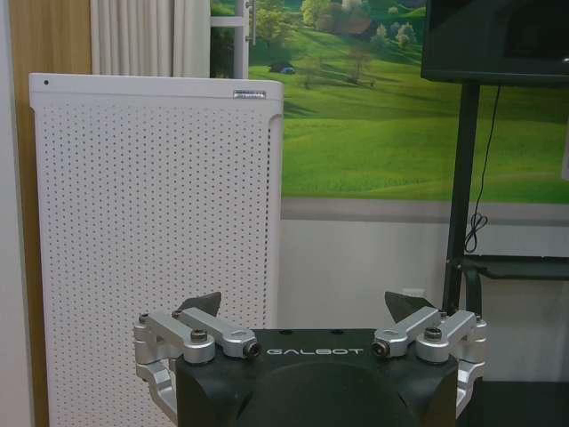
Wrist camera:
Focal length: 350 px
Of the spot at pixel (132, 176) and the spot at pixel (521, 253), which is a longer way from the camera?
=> The spot at pixel (521, 253)
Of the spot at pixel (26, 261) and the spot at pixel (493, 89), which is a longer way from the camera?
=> The spot at pixel (493, 89)
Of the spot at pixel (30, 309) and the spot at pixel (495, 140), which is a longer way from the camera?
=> The spot at pixel (495, 140)
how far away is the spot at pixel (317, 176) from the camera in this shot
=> 1.29m
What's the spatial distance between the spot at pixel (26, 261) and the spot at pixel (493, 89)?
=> 1.54m
